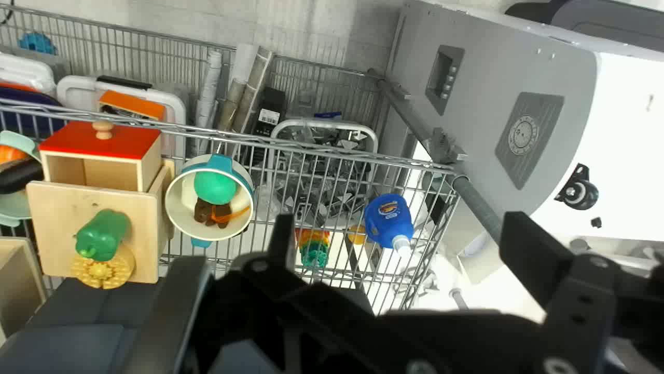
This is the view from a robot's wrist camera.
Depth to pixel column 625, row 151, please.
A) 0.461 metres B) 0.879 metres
A
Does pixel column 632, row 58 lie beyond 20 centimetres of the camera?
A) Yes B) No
A
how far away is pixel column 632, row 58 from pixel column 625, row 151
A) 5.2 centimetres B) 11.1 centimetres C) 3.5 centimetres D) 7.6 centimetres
B
